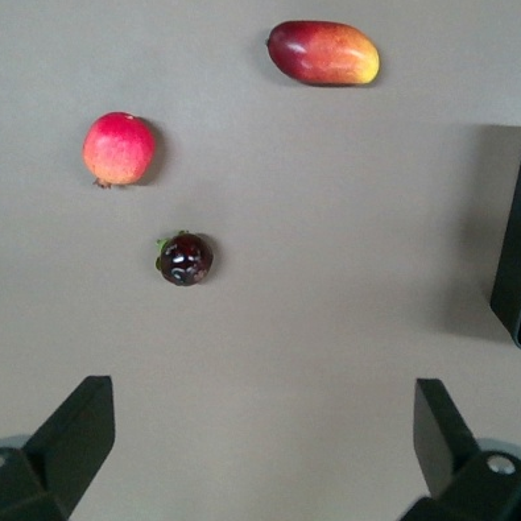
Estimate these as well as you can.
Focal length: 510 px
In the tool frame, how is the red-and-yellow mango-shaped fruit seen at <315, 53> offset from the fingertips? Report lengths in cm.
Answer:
Right 3.0 cm, up 19.3 cm, forward 38.3 cm
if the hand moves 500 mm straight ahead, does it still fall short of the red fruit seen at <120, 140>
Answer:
No
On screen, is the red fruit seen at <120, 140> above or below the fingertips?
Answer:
Above
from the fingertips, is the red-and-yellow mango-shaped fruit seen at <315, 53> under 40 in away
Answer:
Yes
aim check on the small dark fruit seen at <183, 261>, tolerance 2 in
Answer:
No
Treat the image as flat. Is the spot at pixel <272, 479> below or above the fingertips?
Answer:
Below
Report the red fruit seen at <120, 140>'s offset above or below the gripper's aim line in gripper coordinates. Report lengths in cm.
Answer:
Up 10.4 cm
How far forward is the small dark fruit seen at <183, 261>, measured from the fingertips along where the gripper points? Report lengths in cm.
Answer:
Approx. 40.1 cm
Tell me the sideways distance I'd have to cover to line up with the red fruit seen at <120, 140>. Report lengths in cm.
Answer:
Left 17.4 cm
